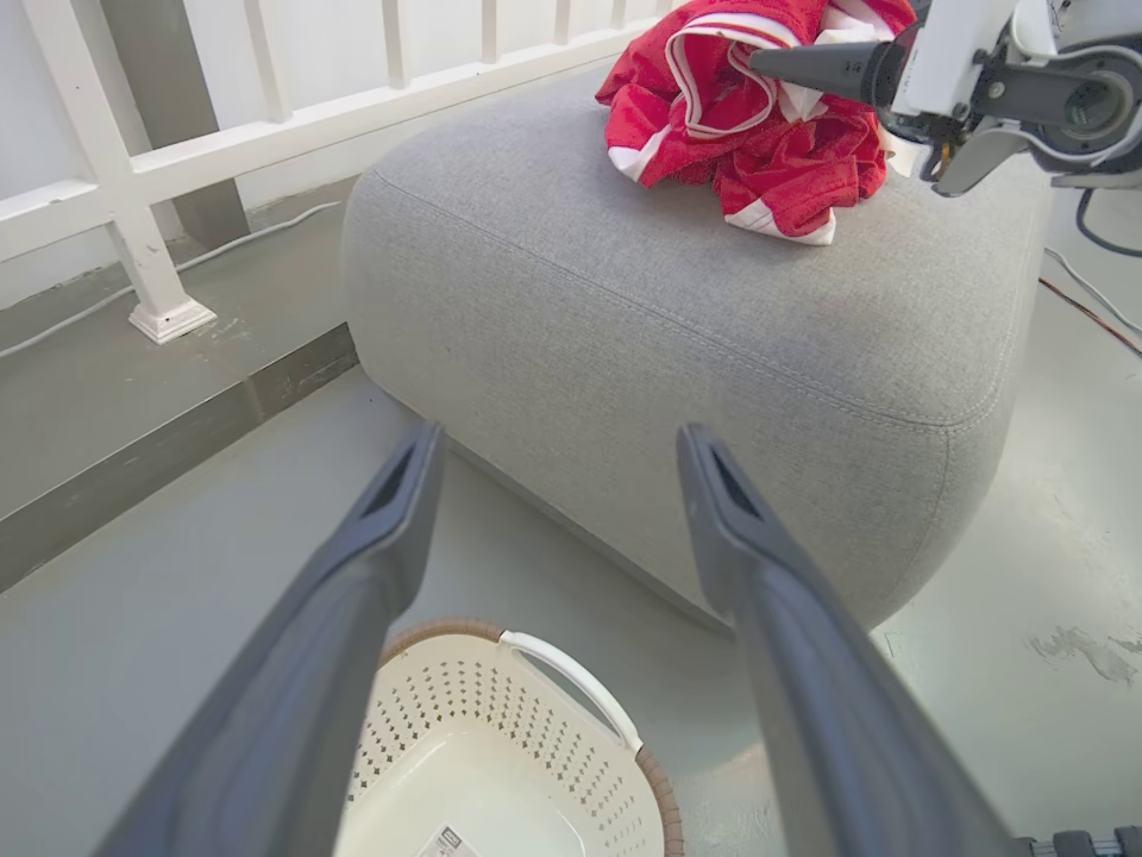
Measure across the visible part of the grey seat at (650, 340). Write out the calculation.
Real size ≈ 51.1 cm
Opposite edges: (345, 279), (1011, 413)
Size in the image = sqrt((1011 - 345)^2 + (413 - 279)^2) = 679 px
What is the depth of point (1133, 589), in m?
0.625
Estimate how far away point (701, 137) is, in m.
0.378
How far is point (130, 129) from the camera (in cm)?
76.2
